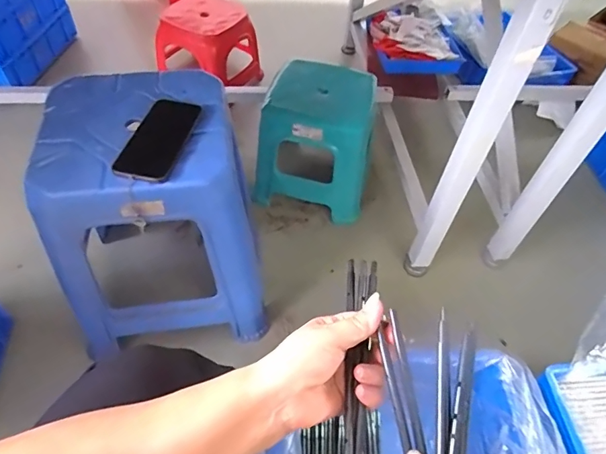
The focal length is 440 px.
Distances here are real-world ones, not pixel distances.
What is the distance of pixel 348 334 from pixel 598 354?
720 millimetres

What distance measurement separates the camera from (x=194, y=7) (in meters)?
1.279

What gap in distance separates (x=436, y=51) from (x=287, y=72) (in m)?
0.476

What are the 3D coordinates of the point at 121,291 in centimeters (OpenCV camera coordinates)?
(-41.8, 15.0, 102.5)

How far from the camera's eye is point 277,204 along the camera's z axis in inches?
45.94

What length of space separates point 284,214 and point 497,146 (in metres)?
0.520

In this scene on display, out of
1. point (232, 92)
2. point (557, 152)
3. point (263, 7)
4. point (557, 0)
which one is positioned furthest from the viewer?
point (263, 7)

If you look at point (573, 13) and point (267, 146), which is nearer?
point (267, 146)

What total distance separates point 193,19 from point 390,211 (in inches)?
29.59

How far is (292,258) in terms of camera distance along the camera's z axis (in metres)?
1.098

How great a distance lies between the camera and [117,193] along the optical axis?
59.2 cm

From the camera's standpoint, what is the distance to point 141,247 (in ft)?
3.479

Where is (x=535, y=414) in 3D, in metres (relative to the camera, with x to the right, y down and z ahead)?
(0.386, 0.310, 0.735)

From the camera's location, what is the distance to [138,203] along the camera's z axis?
0.605 meters

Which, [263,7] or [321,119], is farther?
[263,7]

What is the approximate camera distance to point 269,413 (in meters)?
0.334

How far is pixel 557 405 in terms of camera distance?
77.9 cm

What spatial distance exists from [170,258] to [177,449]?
0.785 meters

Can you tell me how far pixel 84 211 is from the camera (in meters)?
0.597

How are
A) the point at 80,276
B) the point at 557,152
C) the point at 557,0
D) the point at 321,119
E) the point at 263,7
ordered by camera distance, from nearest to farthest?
the point at 557,0, the point at 80,276, the point at 557,152, the point at 321,119, the point at 263,7

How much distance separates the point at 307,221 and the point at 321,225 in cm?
3.8

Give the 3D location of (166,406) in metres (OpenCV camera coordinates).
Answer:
(-0.102, 0.135, 0.333)

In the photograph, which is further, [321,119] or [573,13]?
[573,13]
